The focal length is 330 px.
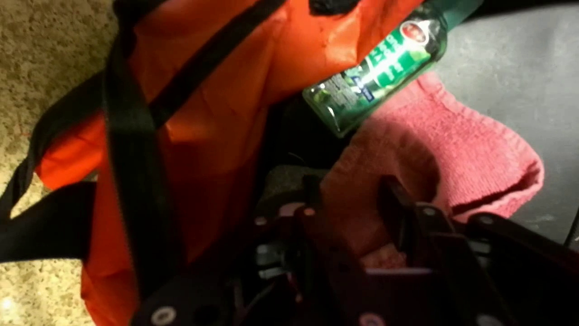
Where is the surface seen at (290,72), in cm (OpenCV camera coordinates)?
(-0.1, -5.2, 19.0)

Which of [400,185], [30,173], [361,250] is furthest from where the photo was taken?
[30,173]

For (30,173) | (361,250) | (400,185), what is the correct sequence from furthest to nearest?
(30,173) → (361,250) → (400,185)

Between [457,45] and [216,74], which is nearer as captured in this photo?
[216,74]

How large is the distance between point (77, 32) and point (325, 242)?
0.235 m

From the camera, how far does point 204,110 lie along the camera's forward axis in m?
0.183

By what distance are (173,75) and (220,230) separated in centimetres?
9.1

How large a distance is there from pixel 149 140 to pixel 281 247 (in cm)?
7.5

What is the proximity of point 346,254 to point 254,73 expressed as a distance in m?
0.124

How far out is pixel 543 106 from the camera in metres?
0.212

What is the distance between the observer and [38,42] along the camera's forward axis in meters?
0.232

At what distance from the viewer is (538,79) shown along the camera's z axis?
0.211 meters

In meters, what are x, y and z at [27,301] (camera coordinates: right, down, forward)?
(-0.199, 0.104, 0.250)

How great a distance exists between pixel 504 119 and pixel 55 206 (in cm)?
25.7

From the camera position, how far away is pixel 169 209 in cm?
14.2

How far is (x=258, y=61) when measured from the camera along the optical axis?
0.185 metres

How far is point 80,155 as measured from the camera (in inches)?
8.52

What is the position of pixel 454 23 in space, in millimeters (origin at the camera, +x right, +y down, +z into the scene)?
(96, -82, 195)

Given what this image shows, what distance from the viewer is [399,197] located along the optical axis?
150 mm

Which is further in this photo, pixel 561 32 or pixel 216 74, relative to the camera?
pixel 561 32

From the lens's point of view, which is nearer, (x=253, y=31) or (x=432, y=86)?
(x=253, y=31)

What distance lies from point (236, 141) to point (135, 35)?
0.072 m

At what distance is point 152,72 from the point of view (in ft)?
0.561
